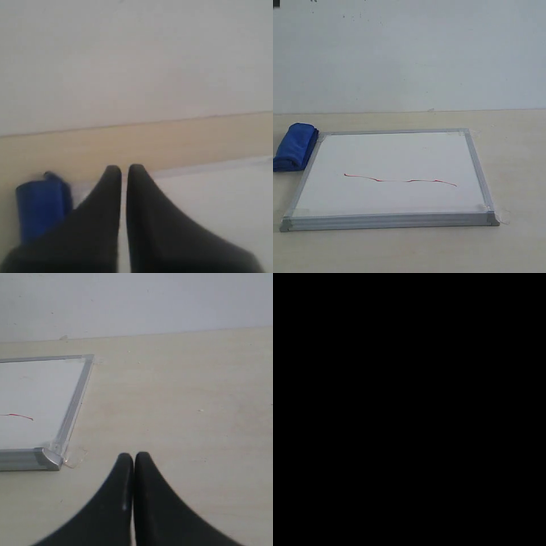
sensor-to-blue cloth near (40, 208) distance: 40.8 cm
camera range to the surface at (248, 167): 54.5 cm
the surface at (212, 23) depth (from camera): 35.5 cm
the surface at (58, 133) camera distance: 52.3 cm
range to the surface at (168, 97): 49.1 cm
